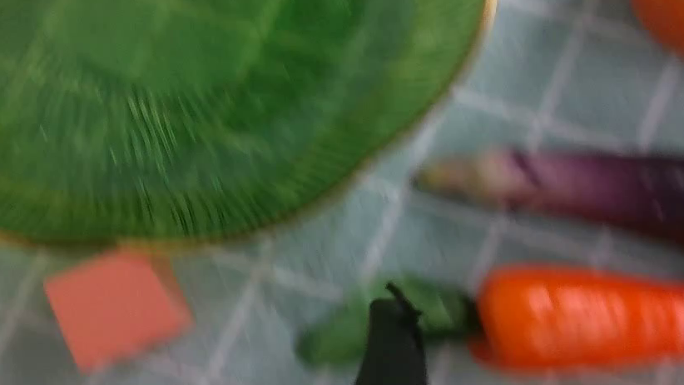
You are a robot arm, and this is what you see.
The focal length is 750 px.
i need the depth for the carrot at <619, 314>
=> approx. 26.6 centimetres
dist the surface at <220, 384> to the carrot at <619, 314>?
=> approx. 14.9 centimetres
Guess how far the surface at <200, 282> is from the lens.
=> approx. 30.0 centimetres
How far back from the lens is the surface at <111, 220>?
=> approx. 28.9 centimetres
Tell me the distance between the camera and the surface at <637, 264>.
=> approx. 30.2 centimetres
